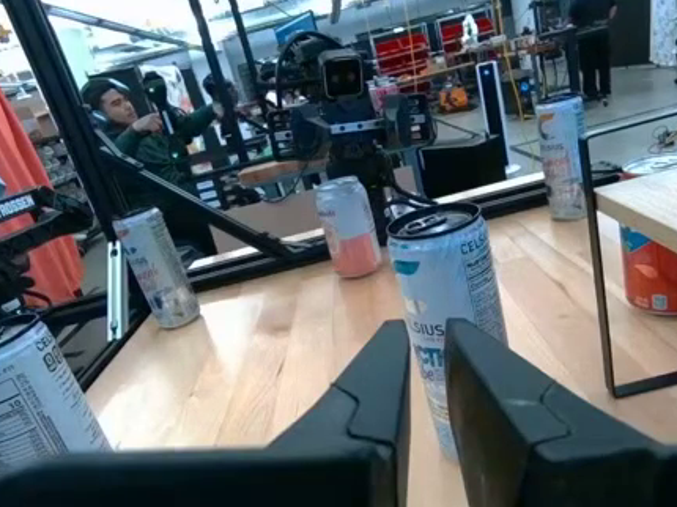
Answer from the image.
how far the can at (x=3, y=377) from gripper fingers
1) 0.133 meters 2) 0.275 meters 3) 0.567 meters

2) 0.275 meters

